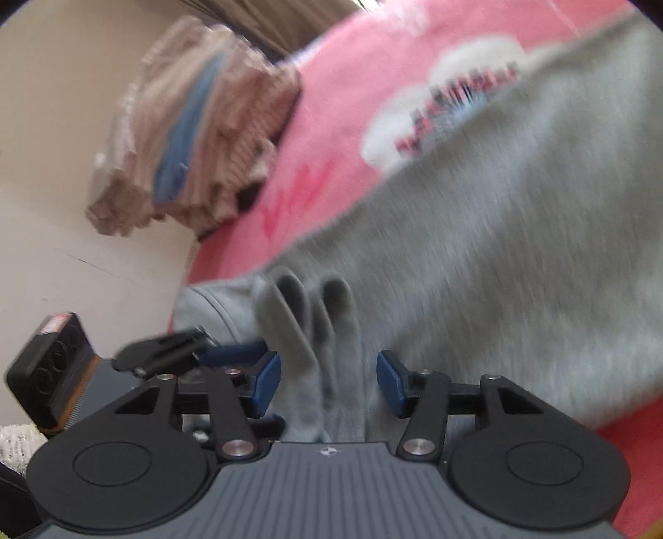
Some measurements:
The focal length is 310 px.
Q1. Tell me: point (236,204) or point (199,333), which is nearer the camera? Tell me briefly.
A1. Point (199,333) is closest.

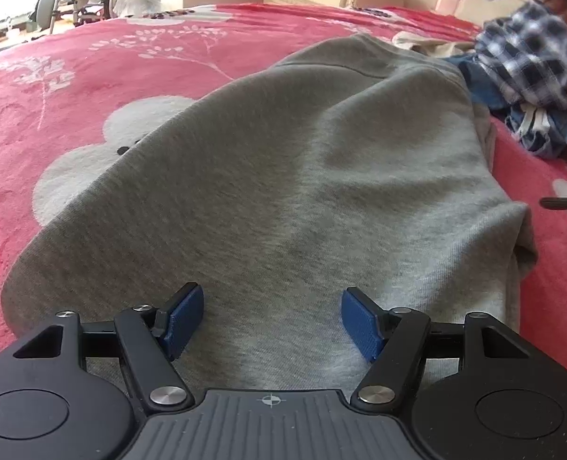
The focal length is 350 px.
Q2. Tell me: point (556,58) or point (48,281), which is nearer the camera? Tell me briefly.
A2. Point (48,281) is closest.

